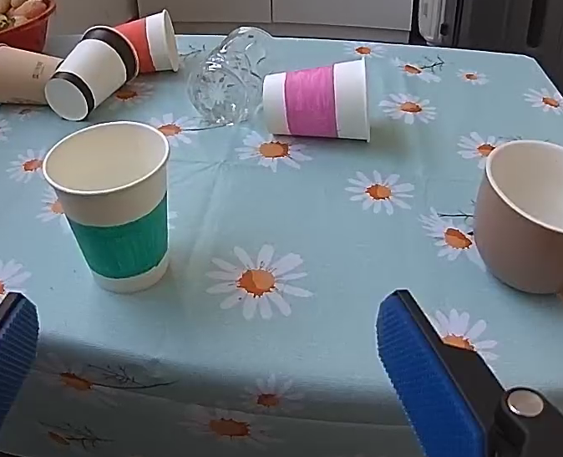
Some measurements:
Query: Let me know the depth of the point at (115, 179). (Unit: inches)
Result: The point at (115, 179) appears at a camera distance of 11.9 inches.
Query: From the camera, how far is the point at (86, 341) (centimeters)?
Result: The point at (86, 341) is at a depth of 28.9 centimeters.
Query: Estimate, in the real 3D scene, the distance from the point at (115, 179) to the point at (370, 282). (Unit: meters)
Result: The point at (370, 282) lies at a distance from the point at (115, 179) of about 0.175 meters.
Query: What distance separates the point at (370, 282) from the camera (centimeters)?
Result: The depth of the point at (370, 282) is 33.2 centimeters.
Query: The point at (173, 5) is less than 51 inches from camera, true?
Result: No
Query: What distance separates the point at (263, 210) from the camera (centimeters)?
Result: The camera is separated from the point at (263, 210) by 38.7 centimeters.
